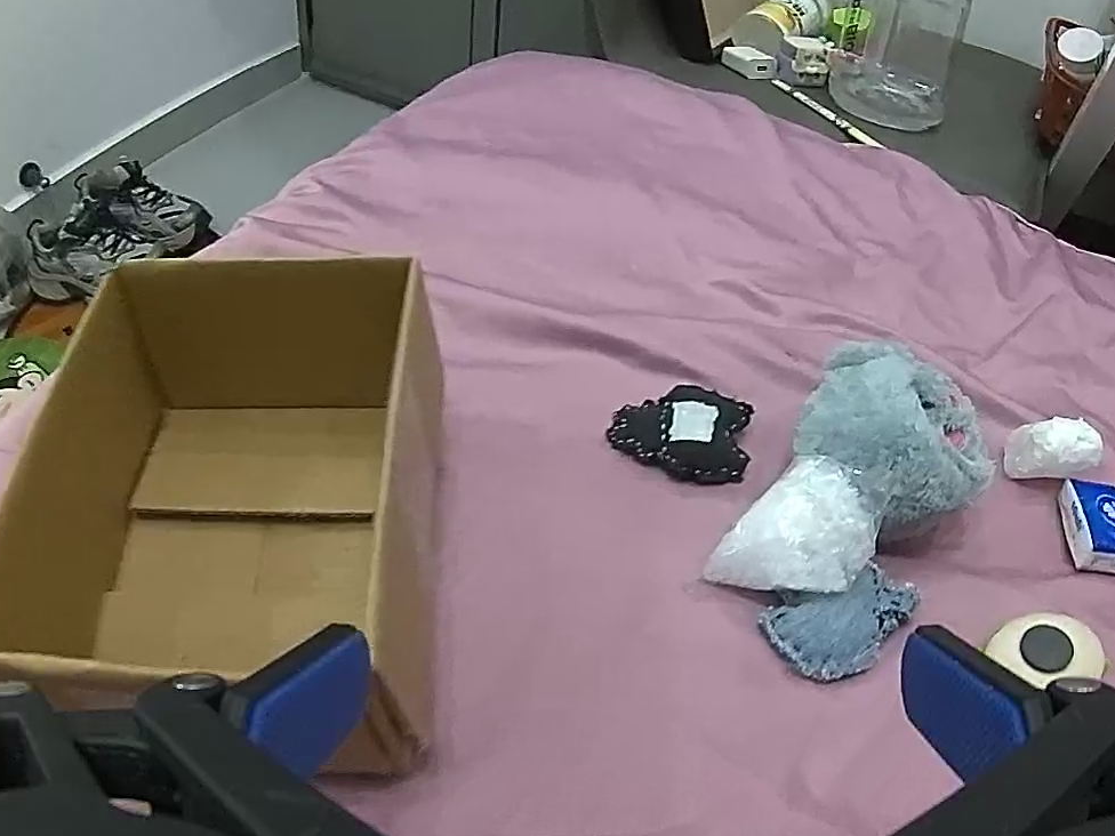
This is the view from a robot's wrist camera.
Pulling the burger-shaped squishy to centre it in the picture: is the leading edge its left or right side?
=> left
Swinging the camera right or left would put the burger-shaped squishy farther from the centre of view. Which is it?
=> left
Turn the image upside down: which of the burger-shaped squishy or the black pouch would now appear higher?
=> the burger-shaped squishy
